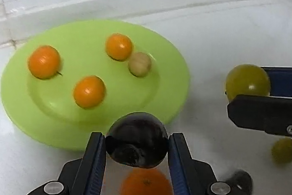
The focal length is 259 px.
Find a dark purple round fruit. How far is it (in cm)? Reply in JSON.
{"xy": [137, 140], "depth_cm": 11.2}
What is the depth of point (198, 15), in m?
0.444
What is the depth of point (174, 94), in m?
0.271
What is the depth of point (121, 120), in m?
0.120
